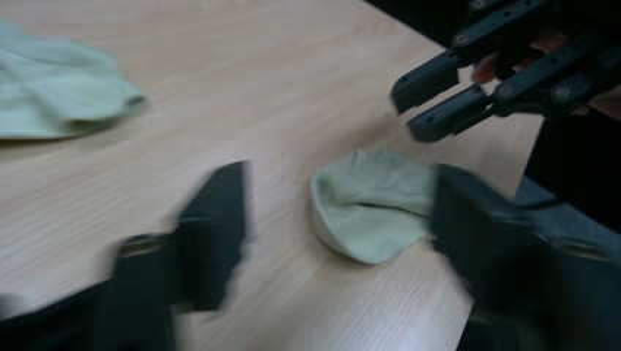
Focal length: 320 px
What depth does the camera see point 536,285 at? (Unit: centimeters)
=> Depth: 6.5 cm.
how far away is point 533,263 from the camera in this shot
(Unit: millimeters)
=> Looks like 65 mm.
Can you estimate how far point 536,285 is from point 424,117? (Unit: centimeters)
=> The distance is about 11.8 cm.
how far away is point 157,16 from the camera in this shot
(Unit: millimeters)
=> Around 303 mm.
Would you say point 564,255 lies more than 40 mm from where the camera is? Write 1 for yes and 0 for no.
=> 1
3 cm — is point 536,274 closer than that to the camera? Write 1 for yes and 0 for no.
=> 0
